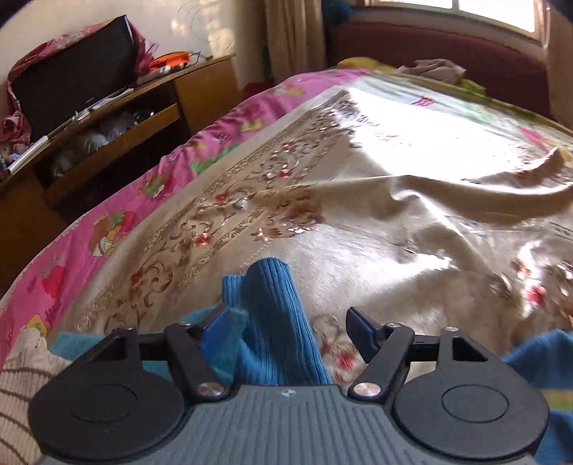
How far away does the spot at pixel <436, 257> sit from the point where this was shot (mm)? Roughly 242 millimeters.
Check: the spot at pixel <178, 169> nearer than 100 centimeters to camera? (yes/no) Yes.
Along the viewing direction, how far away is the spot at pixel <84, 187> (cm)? Approximately 74.4 centimeters.
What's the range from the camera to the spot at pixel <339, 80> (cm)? Roughly 74.2 centimeters from the viewpoint.
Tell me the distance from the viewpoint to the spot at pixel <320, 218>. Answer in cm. That's 31.0 centimeters.
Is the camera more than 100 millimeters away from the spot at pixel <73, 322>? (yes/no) Yes.
